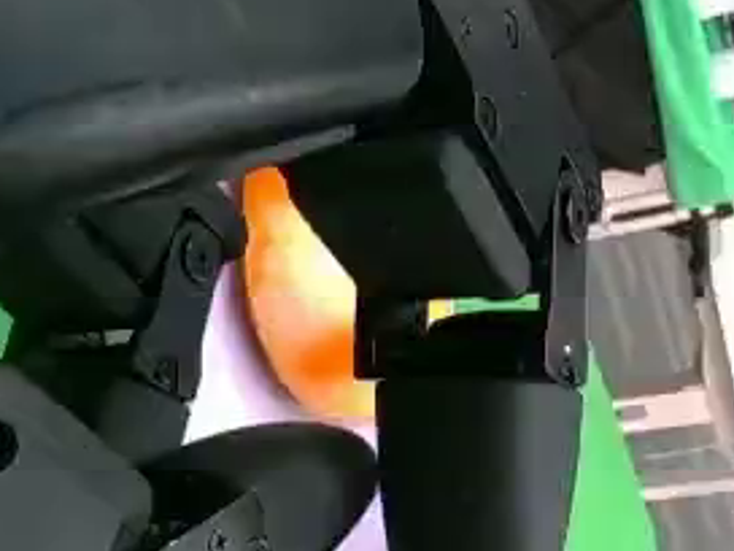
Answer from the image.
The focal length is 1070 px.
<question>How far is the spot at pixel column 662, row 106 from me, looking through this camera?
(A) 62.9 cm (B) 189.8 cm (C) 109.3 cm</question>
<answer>C</answer>
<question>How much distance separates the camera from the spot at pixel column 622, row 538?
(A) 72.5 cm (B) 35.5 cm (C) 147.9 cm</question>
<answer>A</answer>
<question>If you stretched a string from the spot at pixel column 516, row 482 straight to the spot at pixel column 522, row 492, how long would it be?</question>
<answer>0.2 cm</answer>
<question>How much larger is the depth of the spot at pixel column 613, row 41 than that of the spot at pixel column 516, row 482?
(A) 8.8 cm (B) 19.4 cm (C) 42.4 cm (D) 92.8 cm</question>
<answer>D</answer>
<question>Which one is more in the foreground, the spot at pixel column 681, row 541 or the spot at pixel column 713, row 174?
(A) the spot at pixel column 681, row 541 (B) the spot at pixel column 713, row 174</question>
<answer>B</answer>
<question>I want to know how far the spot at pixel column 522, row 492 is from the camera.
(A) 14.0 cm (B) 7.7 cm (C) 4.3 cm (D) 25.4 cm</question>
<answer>A</answer>
